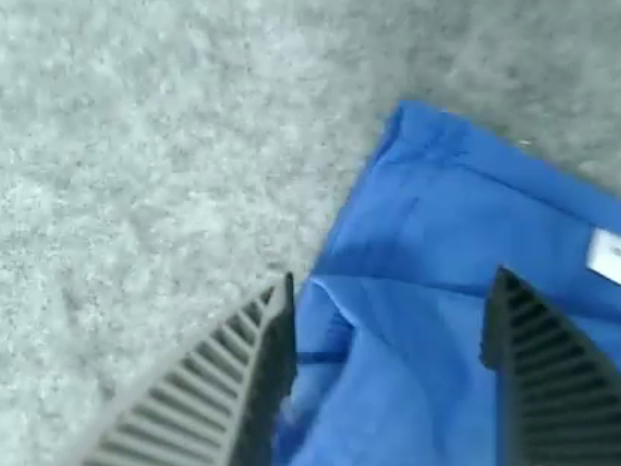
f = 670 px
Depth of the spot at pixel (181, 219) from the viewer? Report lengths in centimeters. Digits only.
20.4
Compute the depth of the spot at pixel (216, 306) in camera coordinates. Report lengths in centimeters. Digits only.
20.9
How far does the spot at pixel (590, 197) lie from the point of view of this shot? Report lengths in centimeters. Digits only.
19.4
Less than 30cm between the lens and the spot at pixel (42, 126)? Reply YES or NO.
YES.
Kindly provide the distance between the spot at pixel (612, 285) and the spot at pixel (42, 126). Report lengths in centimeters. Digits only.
17.1
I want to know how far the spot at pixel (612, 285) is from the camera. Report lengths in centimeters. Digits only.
19.2
